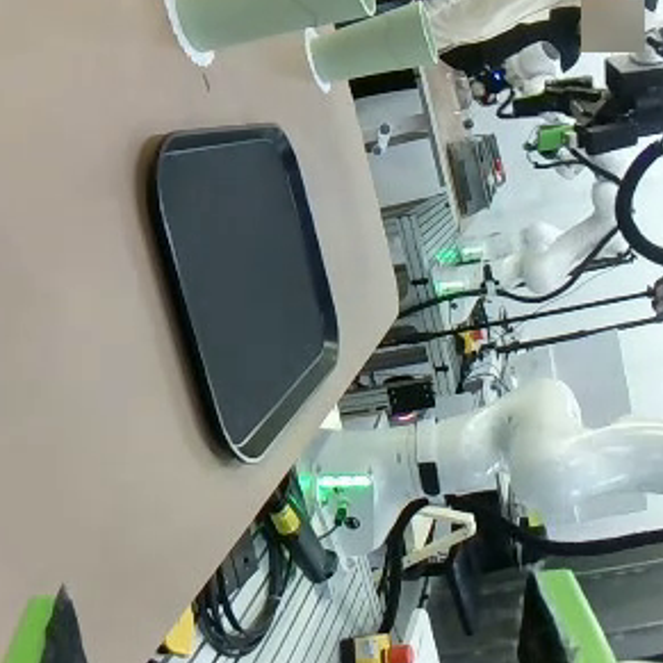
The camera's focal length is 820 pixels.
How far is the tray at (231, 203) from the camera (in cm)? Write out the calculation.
Actual span ≈ 26.4 cm
Edges: (210, 131), (284, 427)
Span in pixels = √((284 − 210)² + (427 − 131)²) = 305 px
Depth = focal length × actual span / span in pixels = 820 × 26.4 / 305 = 71.0 cm
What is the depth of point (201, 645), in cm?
80.5
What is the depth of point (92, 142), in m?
0.512
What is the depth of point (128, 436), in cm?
49.8
